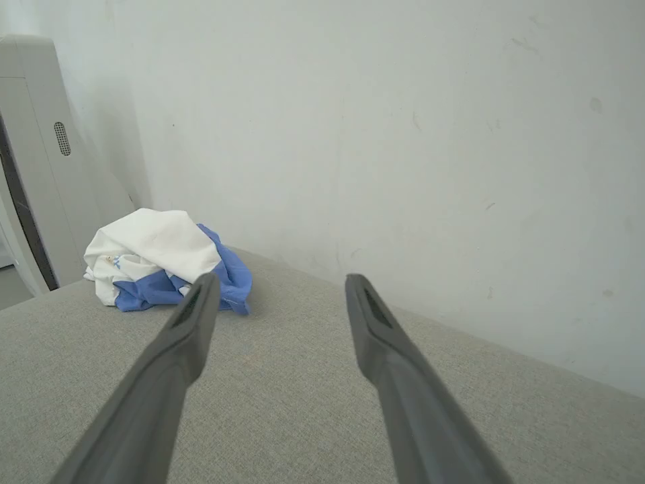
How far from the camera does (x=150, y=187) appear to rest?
1.03 m

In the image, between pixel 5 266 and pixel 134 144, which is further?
pixel 5 266

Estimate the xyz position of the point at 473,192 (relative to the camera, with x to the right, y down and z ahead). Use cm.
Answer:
(20.9, -6.9, 48.8)

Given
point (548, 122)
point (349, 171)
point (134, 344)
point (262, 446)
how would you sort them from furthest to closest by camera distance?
point (349, 171)
point (548, 122)
point (134, 344)
point (262, 446)

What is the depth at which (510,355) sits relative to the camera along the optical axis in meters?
0.39

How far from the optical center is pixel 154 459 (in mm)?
59

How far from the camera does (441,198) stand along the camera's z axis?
515 mm

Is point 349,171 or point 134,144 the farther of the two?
point 134,144

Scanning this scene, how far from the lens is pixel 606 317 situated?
1.456 ft

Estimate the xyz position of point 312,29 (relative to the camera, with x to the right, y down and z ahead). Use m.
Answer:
(-0.016, -0.353, 0.544)

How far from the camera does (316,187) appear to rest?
0.64 meters

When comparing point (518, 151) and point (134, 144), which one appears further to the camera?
point (134, 144)

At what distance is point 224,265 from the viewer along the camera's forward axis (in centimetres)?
41.8

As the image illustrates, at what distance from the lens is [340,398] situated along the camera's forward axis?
283mm

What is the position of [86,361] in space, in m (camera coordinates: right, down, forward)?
(-0.237, 0.120, 0.305)

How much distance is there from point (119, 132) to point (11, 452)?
106.5 centimetres

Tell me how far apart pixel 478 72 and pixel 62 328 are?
60.3 cm

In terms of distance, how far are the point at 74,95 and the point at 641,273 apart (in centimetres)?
163.5

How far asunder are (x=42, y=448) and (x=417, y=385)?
0.31 m

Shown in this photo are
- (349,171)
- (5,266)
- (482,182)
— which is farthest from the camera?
(5,266)

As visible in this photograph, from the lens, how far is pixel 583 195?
0.42 metres

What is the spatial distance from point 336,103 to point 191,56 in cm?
41.2

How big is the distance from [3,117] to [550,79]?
3.443 ft
